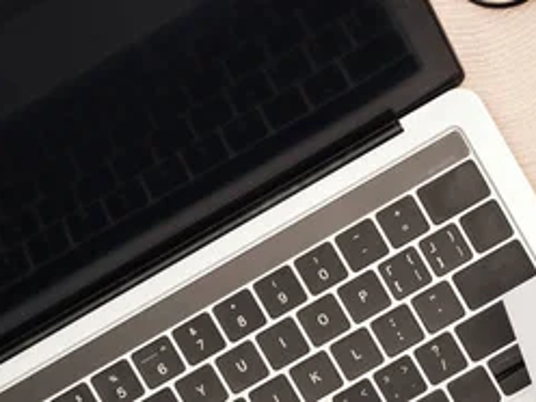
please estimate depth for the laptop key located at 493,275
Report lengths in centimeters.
83.5 cm
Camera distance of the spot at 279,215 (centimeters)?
84.2 cm
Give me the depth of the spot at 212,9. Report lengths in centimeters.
82.1 cm
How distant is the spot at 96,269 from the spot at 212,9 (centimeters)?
11.5 cm
